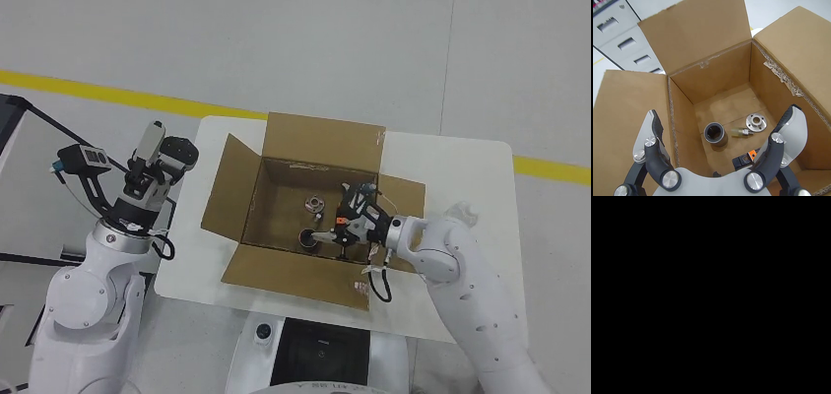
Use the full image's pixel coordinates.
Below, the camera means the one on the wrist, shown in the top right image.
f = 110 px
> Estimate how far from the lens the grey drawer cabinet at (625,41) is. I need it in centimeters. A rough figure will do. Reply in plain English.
I'd say 66 centimetres.
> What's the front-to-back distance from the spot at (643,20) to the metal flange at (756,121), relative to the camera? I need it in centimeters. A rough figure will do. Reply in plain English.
That's about 10 centimetres.
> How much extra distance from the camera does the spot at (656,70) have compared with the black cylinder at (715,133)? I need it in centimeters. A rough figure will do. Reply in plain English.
Just about 56 centimetres.
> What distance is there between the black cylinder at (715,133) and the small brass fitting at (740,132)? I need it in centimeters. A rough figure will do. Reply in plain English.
About 7 centimetres.
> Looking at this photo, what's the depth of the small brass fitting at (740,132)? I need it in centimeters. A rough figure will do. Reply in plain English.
Maybe 31 centimetres.
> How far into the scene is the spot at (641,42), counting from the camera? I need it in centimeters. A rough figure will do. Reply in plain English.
It's 68 centimetres away.
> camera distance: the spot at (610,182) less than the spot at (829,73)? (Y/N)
Y.
